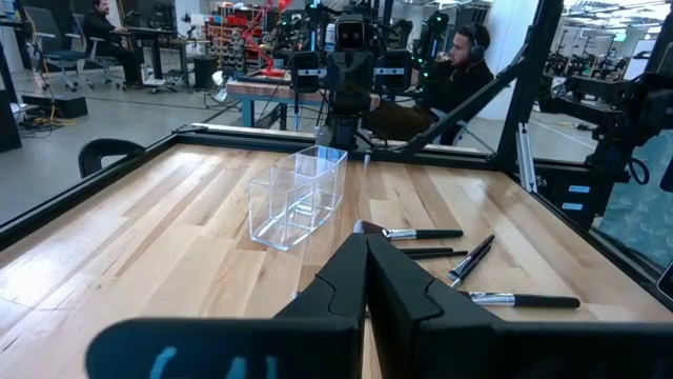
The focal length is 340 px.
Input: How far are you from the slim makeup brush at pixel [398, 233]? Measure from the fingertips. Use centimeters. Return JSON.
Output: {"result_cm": 35.3}
